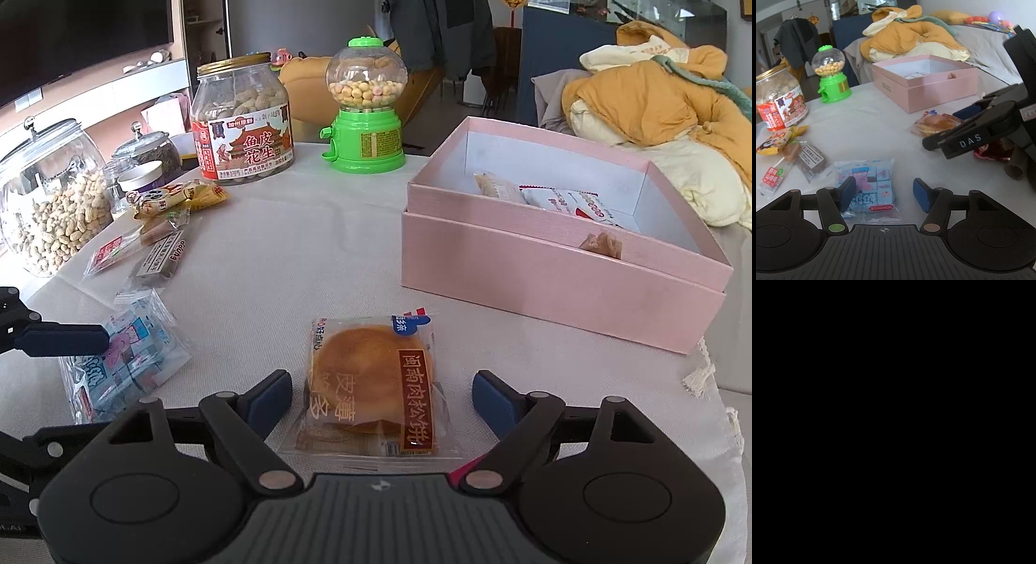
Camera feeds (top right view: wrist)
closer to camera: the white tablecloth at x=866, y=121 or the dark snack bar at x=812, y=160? dark snack bar
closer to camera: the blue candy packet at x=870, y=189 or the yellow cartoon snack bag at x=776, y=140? blue candy packet
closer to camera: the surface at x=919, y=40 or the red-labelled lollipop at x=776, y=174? red-labelled lollipop at x=776, y=174
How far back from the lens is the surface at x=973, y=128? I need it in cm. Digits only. 13.0
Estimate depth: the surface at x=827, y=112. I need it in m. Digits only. 0.335
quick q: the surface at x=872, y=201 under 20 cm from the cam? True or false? True
